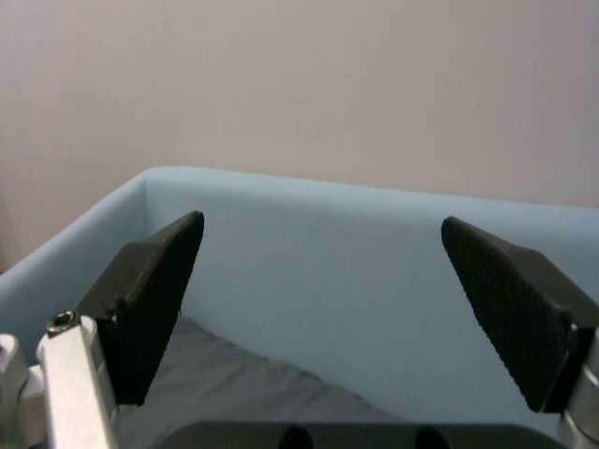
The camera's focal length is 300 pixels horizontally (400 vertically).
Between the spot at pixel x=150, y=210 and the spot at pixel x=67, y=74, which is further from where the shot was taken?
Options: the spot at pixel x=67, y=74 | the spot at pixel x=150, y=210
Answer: the spot at pixel x=67, y=74
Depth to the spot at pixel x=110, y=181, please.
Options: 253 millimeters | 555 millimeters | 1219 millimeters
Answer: 1219 millimeters
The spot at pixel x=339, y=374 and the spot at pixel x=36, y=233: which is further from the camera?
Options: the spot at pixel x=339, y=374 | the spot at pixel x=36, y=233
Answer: the spot at pixel x=36, y=233
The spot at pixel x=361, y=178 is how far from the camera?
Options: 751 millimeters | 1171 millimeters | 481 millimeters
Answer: 751 millimeters
